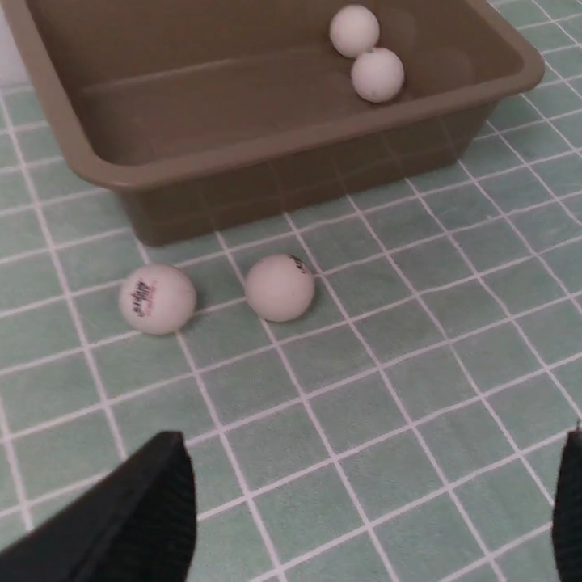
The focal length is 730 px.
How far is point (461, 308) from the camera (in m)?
0.457
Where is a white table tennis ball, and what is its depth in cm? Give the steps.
Location: (158, 292)
Edge pixels: (131, 273), (183, 325)
Span in the image = √((183 - 131)² + (325 - 273)²) = 74 px
Real span ≈ 3.8 cm
Distance = focal length × real span / span in the image = 730 × 3.8 / 74 = 37.5 cm
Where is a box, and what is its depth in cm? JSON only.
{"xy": [212, 120], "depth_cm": 53.2}
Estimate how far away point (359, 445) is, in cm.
38.7
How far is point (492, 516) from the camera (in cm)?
37.5
